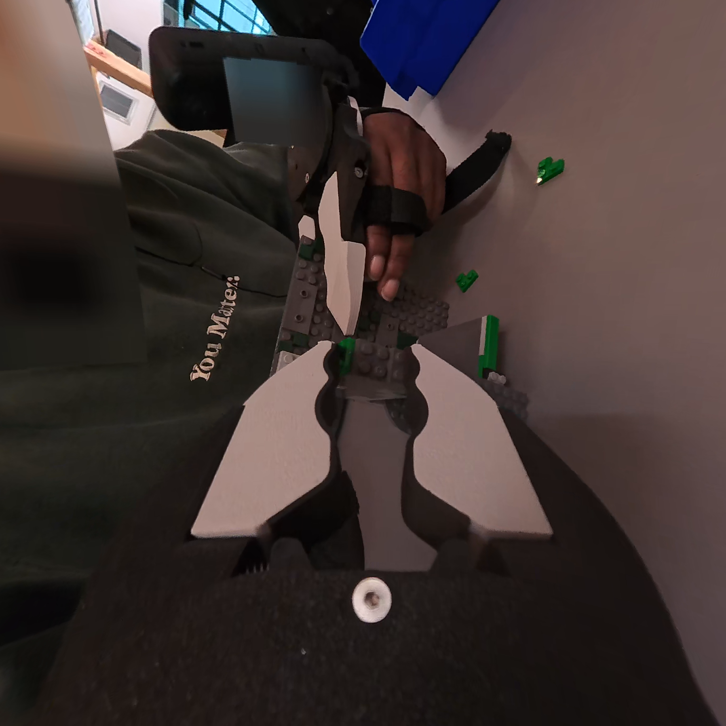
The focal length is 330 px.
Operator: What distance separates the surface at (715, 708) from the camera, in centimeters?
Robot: approx. 9.9 centimeters
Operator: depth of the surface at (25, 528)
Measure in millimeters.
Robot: approx. 242 millimeters
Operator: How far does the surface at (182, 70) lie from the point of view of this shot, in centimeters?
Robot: approx. 16.7 centimeters
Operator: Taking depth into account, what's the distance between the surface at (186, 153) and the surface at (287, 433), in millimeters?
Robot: approx. 451 millimeters
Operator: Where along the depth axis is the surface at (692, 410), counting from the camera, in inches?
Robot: approx. 4.9 inches
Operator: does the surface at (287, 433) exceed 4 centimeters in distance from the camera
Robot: yes
